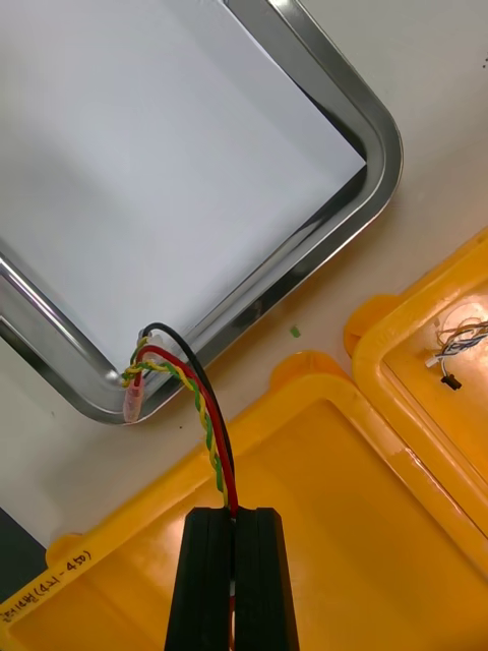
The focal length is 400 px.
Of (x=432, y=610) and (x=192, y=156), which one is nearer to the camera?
(x=192, y=156)

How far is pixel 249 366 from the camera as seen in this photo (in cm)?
28.5

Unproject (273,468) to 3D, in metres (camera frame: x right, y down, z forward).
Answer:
(0.029, 0.107, 0.300)

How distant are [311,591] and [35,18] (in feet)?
1.471

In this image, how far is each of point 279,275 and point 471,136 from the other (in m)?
0.142

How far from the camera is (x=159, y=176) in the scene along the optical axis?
9.94 inches

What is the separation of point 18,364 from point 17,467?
90 millimetres

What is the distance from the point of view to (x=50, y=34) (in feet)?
0.779

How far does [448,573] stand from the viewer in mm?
311

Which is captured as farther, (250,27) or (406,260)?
(406,260)

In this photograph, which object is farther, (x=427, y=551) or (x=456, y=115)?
(x=427, y=551)

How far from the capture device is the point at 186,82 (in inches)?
9.37

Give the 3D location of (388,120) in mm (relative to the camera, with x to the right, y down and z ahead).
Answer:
(81, -108, 209)

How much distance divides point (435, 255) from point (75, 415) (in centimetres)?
27.9

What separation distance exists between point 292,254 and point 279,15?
12.3 centimetres

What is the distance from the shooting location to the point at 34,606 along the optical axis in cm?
26.5

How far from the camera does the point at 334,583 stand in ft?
1.054

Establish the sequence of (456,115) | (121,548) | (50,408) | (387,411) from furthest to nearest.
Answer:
(121,548) > (50,408) > (456,115) > (387,411)

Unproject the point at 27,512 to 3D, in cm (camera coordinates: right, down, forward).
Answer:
(-17.4, 15.7, 33.3)

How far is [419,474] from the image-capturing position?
222mm

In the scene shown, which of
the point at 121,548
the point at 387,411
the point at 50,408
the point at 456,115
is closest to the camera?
the point at 387,411

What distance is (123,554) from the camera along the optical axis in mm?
332

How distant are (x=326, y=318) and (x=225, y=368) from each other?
0.079m
